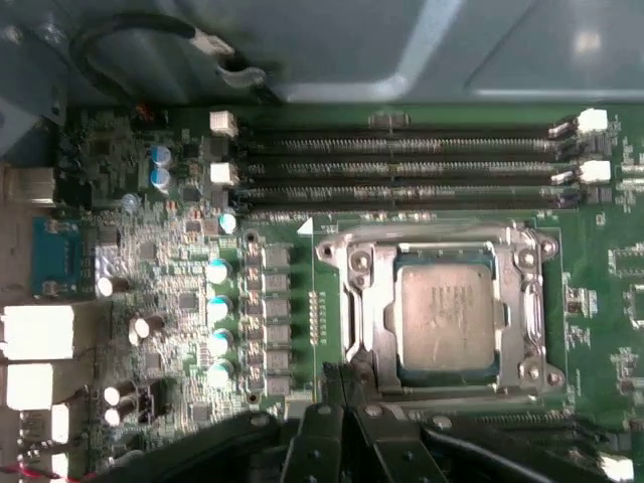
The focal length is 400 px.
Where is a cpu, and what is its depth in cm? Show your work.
Position in the image: (448, 313)
Edge pixels: (442, 263), (445, 370)
Span in the image = √((445 - 442)² + (370 - 263)²) = 107 px
Real span ≈ 4.4 cm
Depth = focal length · real span / span in the image = 400 · 4.4 / 107 = 16.4 cm
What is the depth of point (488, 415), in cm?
16.8
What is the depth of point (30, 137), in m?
0.151
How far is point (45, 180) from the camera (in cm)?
14.4
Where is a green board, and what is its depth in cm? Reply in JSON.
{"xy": [182, 292], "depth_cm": 16.8}
